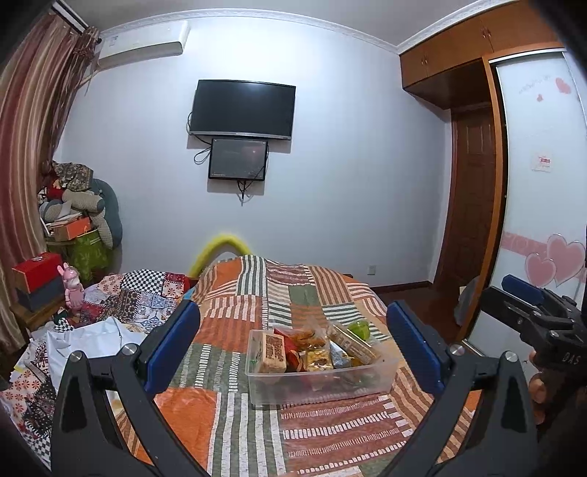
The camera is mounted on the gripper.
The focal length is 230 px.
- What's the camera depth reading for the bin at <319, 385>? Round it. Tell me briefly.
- 1 foot.
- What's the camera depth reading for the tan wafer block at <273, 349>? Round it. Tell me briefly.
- 1 foot.
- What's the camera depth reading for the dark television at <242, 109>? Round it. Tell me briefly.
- 4 feet.
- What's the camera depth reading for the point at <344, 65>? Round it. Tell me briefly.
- 5 feet.
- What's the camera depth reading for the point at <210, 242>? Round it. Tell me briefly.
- 5 feet.
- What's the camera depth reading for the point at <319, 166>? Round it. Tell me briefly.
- 5 feet.
